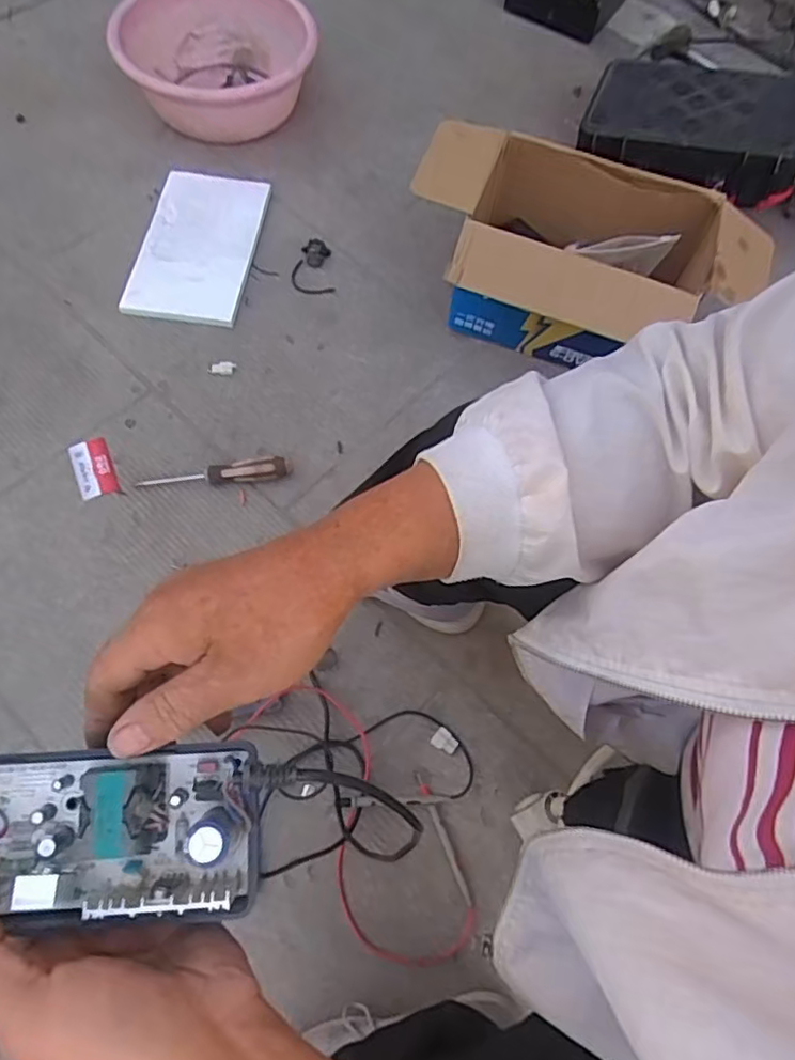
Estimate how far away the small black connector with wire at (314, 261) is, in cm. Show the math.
Edge pixels: (313, 238), (313, 296)
Actual size parallel to the image plane ≈ 9.5 cm
Size in pixels = 296 − 238 = 58 px
Focal length ≈ 640 px
Depth = focal length × actual size ÷ size in pixels = 640 × 9.5 ÷ 58 = 104.8 cm
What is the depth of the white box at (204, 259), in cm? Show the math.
Edge pixels: (217, 176), (174, 320)
Actual size parallel to the image plane ≈ 24.3 cm
Size in pixels = √((217 − 174)² + (320 − 176)²) = 150 px
Depth = focal length × actual size ÷ size in pixels = 640 × 24.3 ÷ 150 = 103.7 cm
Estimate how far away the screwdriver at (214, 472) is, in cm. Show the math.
Edge pixels: (137, 488), (289, 465)
Actual size parallel to the image plane ≈ 20.9 cm
Size in pixels = √((289 − 137)² + (488 − 465)²) = 154 px
Depth = focal length × actual size ÷ size in pixels = 640 × 20.9 ÷ 154 = 86.9 cm
